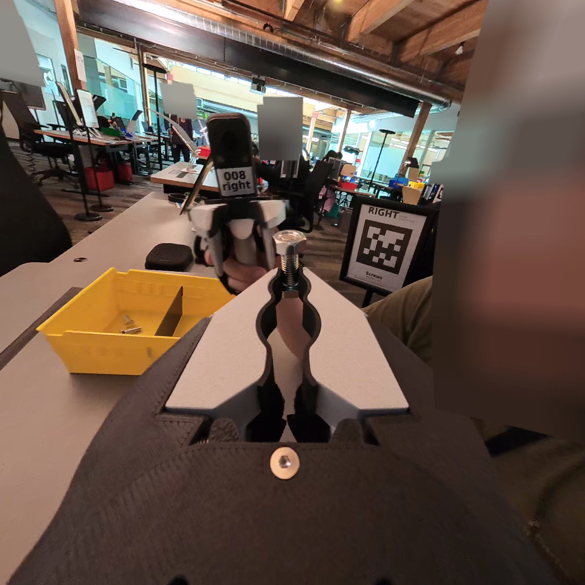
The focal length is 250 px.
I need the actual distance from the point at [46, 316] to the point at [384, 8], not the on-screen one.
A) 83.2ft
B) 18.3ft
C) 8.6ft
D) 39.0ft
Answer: B) 18.3ft
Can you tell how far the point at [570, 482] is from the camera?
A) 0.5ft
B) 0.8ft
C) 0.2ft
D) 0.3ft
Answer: B) 0.8ft
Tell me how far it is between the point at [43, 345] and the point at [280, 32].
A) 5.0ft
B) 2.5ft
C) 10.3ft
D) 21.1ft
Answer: D) 21.1ft
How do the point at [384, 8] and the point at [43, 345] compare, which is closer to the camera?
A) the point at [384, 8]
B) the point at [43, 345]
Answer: B) the point at [43, 345]
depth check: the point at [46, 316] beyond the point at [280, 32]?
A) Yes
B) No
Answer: B) No
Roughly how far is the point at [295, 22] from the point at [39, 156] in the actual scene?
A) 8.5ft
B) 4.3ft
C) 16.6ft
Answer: C) 16.6ft
